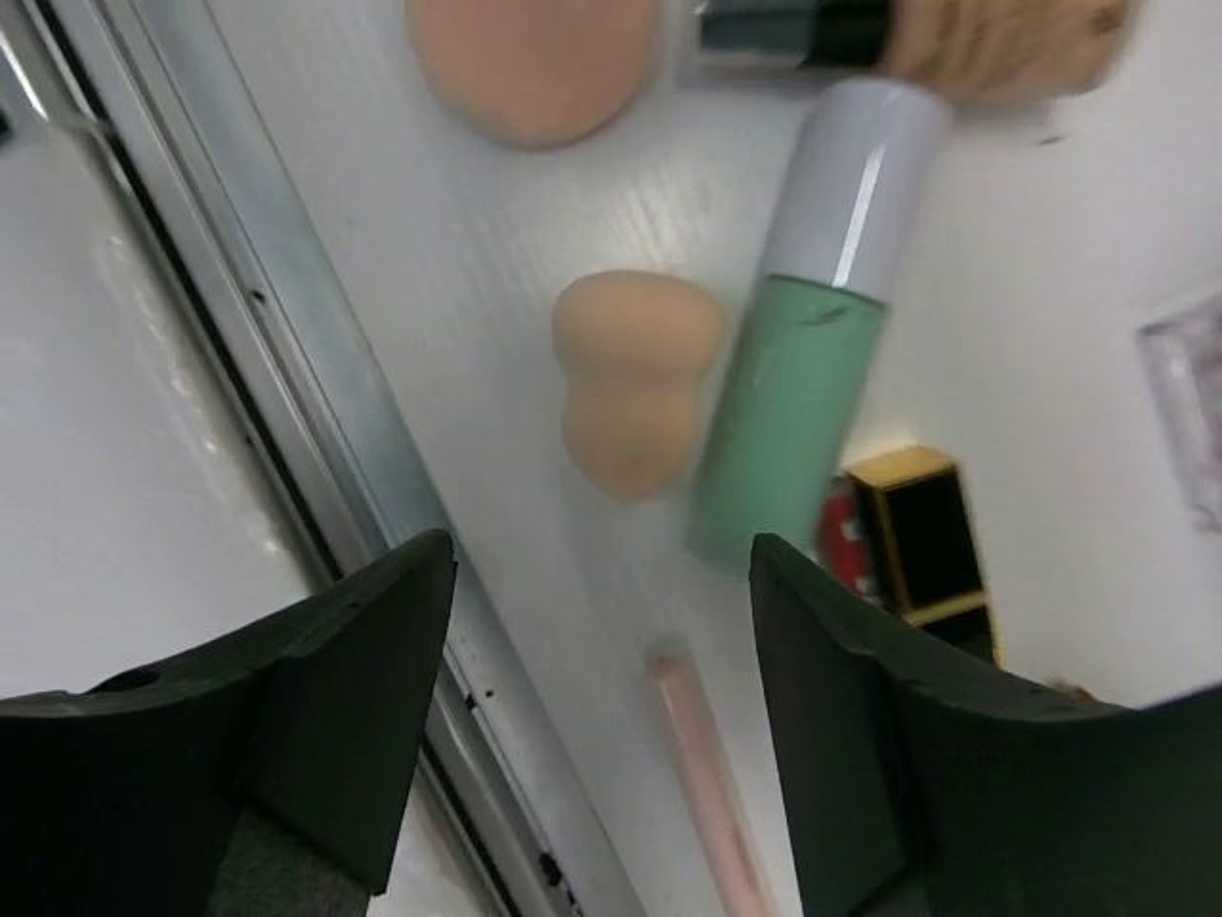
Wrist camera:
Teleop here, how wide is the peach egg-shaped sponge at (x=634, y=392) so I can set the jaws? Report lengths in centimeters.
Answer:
3.5 cm
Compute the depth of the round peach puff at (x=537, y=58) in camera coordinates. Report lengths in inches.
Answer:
7.0 in
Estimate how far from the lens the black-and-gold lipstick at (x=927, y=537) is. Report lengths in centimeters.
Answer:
18.7 cm
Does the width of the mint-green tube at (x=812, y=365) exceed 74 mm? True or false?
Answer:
false
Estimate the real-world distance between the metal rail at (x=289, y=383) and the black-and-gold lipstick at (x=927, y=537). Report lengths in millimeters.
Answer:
171 mm
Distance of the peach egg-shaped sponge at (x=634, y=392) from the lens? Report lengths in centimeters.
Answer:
17.9 cm
